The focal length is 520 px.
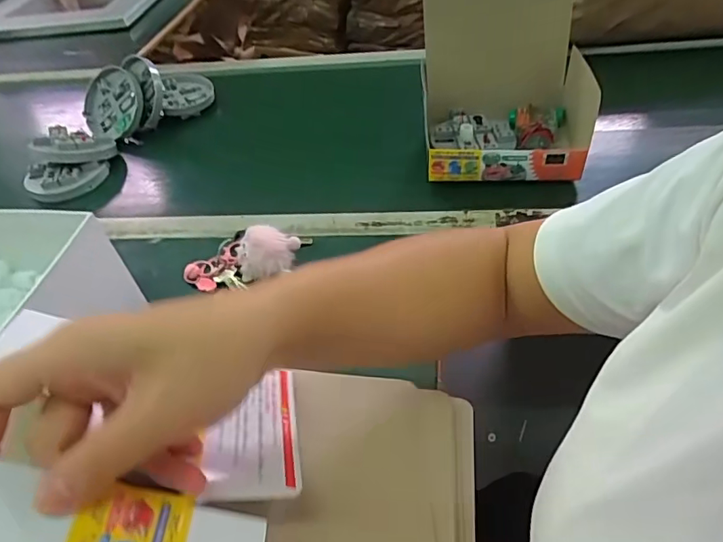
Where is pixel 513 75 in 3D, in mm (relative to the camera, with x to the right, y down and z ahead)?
(236, -302, 811)

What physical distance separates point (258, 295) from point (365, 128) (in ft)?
2.344

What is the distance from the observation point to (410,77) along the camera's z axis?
0.881 m

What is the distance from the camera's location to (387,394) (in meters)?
0.382

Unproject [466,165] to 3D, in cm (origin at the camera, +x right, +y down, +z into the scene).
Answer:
(11.8, -11.7, 58.3)

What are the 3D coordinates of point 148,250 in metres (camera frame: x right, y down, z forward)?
(-0.235, -0.023, 0.590)

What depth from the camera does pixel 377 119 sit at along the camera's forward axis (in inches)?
35.24

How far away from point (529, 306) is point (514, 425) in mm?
911

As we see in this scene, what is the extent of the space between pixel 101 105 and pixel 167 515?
73.2 centimetres

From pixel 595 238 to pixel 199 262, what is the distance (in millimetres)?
399

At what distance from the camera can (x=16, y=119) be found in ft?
3.703

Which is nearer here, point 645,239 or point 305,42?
point 645,239

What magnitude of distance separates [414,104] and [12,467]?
32.02 inches

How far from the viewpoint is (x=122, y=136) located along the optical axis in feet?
2.594

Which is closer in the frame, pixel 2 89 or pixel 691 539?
pixel 691 539

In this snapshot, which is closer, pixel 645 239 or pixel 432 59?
pixel 645 239

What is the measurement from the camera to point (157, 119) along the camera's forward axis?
79.4 centimetres

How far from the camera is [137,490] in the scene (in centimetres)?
23.6

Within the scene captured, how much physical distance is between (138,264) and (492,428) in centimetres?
88.2

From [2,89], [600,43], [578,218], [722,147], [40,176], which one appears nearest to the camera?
[722,147]

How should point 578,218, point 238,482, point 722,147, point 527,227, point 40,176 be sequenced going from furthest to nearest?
1. point 40,176
2. point 527,227
3. point 578,218
4. point 238,482
5. point 722,147

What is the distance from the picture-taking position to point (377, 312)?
0.304 meters

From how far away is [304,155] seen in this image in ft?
2.931
